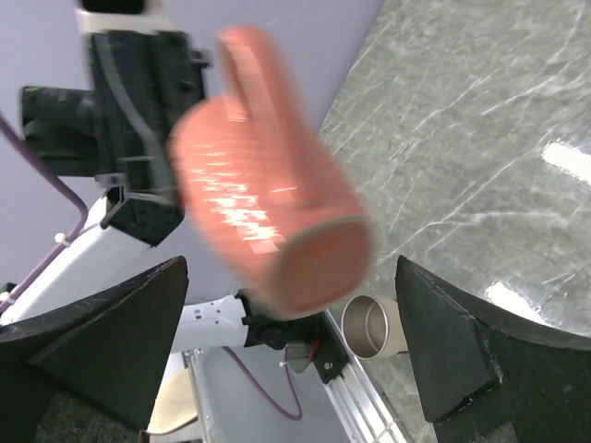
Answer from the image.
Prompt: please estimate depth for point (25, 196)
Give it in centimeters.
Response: roughly 60.6 centimeters

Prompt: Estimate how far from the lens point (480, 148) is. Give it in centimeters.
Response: roughly 44.1 centimeters

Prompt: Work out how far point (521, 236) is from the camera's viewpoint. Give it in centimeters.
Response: roughly 38.6 centimeters

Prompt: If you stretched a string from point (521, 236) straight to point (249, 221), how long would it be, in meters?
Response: roughly 0.355 meters

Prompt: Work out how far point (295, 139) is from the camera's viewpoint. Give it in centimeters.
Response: roughly 13.3 centimeters

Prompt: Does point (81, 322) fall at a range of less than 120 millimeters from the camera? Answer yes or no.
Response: yes

